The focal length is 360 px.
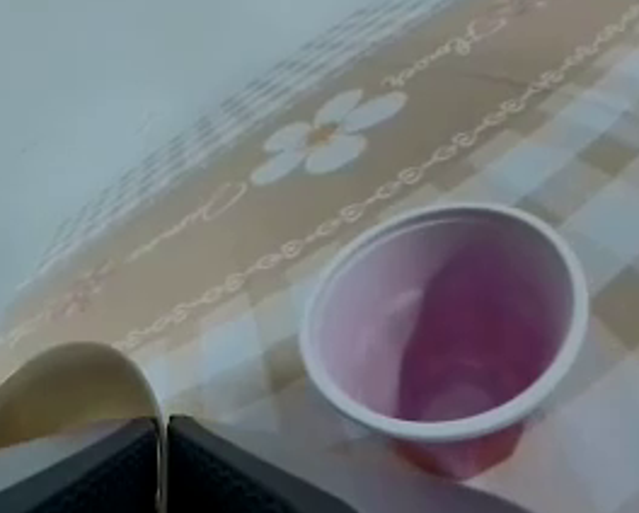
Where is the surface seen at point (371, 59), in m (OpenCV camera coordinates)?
(0.089, -0.273, 0.507)

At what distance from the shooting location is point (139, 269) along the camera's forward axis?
0.371 meters

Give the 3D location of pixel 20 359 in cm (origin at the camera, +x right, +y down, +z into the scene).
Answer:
(-35.2, 13.8, 33.5)

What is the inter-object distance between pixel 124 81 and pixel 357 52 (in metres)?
0.553

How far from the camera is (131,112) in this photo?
777 millimetres

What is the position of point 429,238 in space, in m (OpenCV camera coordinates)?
(0.036, -0.006, 0.128)

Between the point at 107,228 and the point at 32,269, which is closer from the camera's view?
the point at 107,228

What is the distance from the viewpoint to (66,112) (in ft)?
2.331

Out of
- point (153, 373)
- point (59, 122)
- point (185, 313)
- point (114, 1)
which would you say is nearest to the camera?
point (153, 373)

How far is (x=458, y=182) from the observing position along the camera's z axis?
25.7 cm

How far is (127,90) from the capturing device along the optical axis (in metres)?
0.746

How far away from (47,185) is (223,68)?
0.575 m

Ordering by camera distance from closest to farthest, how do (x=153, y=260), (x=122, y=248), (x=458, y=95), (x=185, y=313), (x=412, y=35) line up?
(x=185, y=313)
(x=458, y=95)
(x=153, y=260)
(x=122, y=248)
(x=412, y=35)

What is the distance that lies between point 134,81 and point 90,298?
0.630 meters

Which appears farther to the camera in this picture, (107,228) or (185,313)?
(107,228)

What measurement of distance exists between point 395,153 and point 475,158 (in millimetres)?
68

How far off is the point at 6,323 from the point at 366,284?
24.38 inches

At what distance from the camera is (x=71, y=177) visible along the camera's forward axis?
2.614 feet

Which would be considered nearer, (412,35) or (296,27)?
(412,35)

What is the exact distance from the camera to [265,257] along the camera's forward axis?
11.40 inches

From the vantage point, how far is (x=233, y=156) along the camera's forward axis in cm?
48.9

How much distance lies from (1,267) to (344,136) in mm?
1113

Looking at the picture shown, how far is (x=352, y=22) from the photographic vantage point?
73.7 centimetres
